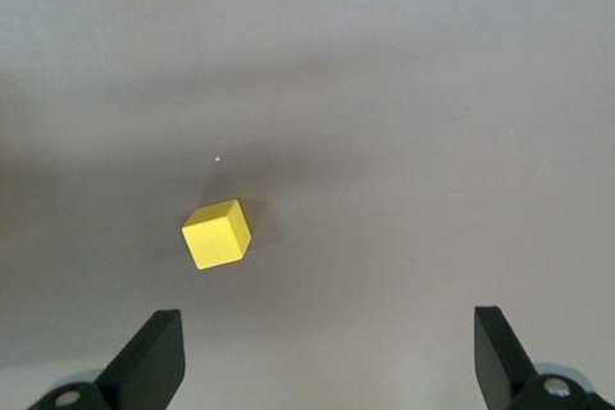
Before the grasp: does the cube at pixel (215,232) fit within a 6 inches grip aperture?
a: Yes
b: No
-> a: Yes
Depth reading at the cube at pixel (215,232)?
a: 19.3 inches
b: 10.0 inches
c: 5.2 inches
-> a: 19.3 inches
